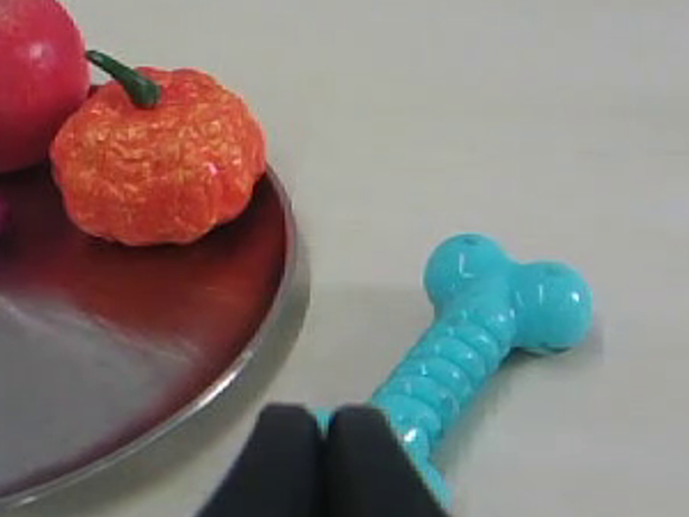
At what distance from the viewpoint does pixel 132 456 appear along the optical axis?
35.8 cm

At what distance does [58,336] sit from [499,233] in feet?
0.582

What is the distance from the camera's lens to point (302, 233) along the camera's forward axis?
17.92 inches

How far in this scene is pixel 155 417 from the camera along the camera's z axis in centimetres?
36.7

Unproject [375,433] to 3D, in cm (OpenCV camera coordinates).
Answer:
(0.3, 1.7, 11.2)

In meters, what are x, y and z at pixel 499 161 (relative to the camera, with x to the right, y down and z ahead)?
(0.068, -0.043, 0.500)

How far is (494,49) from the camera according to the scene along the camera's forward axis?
586 millimetres

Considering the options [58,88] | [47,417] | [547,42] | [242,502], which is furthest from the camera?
[547,42]

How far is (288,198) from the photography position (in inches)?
18.70

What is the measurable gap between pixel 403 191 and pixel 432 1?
196 mm

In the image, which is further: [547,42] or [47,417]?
[547,42]

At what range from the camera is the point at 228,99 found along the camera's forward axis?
1.456 ft

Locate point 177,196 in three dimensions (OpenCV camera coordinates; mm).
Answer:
(-62, -23, 419)

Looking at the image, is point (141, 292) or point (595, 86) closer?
point (141, 292)

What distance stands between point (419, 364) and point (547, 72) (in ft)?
0.815

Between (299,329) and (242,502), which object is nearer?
(242,502)

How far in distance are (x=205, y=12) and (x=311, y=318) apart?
26.8cm

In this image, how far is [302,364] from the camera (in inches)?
15.53

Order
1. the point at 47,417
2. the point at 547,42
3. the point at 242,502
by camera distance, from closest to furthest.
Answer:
the point at 242,502
the point at 47,417
the point at 547,42

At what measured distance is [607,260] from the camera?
444mm

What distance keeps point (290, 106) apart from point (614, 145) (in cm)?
15.0

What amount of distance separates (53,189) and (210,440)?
0.522ft

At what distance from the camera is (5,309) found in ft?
1.349
